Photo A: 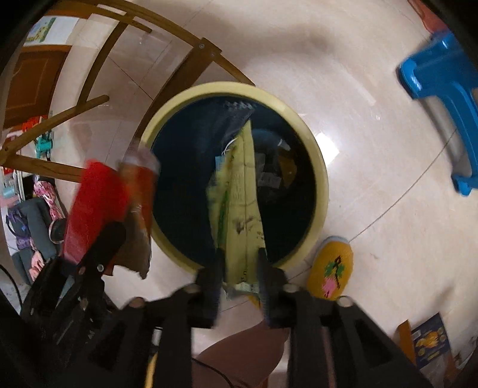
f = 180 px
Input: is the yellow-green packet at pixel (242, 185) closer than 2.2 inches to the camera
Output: no
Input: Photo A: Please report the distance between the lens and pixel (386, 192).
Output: 12.6 inches
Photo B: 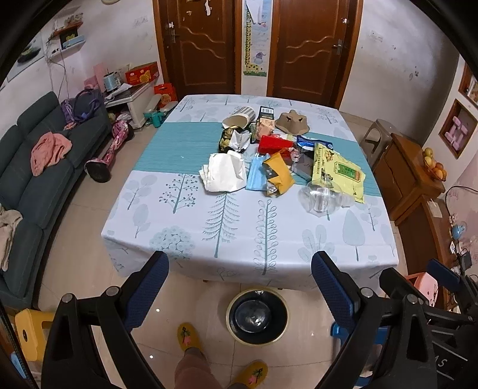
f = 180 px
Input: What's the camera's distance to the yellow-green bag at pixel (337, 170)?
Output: 15.9 inches
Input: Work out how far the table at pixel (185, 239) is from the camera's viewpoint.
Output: 14.0 inches
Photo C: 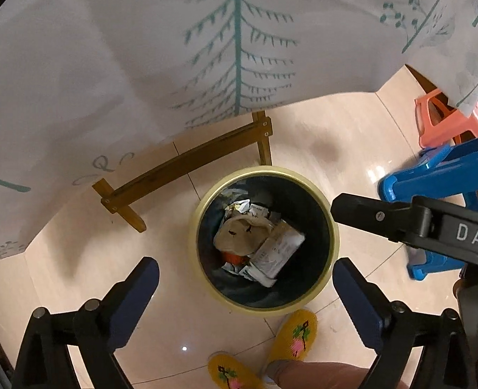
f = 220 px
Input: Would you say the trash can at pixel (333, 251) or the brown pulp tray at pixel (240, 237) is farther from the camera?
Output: the brown pulp tray
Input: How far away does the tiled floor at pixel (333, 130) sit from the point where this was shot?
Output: 24.5 inches
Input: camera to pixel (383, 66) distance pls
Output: 3.9 inches
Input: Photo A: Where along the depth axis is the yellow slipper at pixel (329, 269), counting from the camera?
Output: 14.5 inches
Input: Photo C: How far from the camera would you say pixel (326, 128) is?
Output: 24.5 inches
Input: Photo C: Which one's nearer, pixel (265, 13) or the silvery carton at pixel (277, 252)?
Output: pixel (265, 13)
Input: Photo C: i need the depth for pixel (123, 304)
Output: 2.7 inches
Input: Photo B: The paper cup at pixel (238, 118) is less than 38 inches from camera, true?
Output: yes
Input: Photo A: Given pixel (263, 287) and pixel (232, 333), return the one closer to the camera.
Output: pixel (263, 287)
